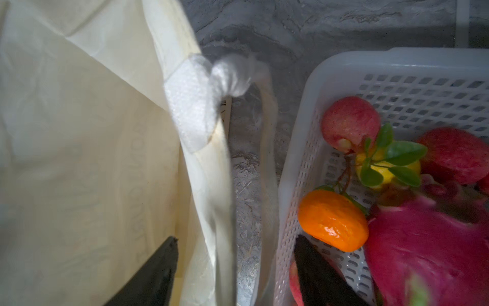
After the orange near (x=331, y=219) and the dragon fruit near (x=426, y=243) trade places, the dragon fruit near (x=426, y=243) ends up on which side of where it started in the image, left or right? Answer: left
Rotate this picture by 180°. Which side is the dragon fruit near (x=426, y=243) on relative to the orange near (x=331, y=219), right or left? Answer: left
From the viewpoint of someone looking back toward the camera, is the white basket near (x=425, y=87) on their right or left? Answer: left
